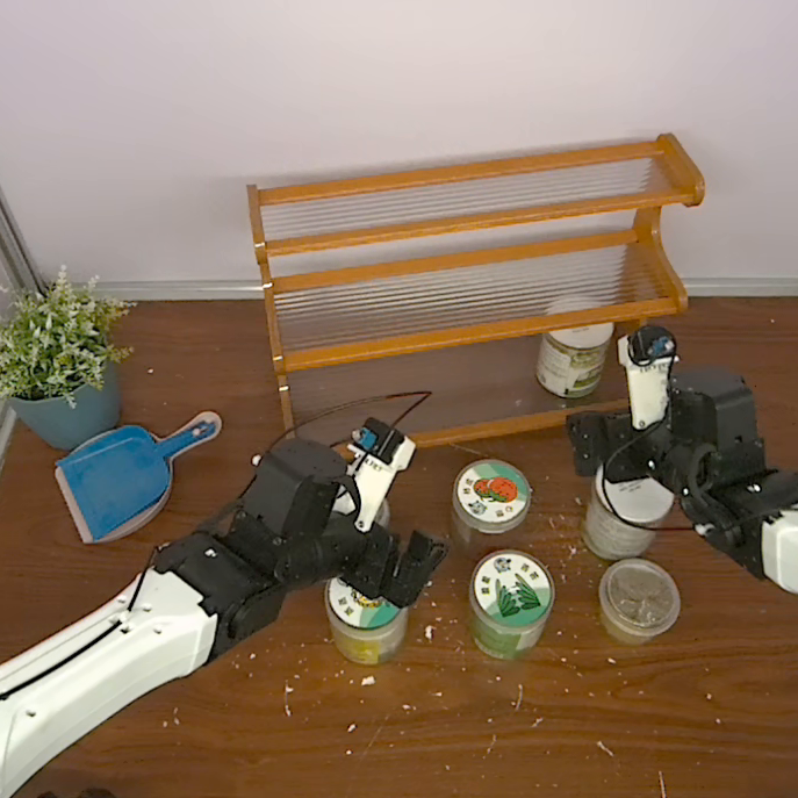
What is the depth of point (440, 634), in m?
0.906
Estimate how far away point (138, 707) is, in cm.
54.6
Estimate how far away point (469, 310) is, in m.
0.998
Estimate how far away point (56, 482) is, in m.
1.037
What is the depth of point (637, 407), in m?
0.793
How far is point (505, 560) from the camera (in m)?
0.868
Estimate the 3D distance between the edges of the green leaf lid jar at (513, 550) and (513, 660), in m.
0.112
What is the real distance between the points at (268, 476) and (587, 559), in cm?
48.1
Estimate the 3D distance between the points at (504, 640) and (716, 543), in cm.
27.8
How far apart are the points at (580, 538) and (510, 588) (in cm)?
16.5
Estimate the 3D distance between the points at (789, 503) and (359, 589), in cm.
35.5
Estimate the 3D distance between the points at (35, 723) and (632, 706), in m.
0.611
